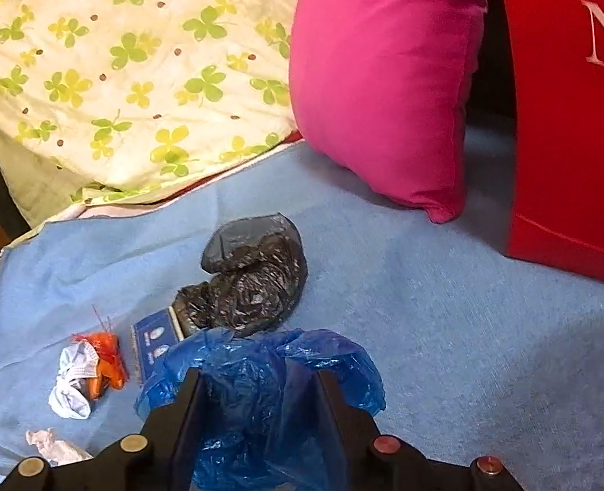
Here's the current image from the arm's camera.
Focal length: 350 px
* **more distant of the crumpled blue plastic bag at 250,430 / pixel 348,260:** pixel 348,260
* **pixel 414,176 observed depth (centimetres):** 31.5
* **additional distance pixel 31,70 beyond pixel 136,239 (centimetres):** 11.0
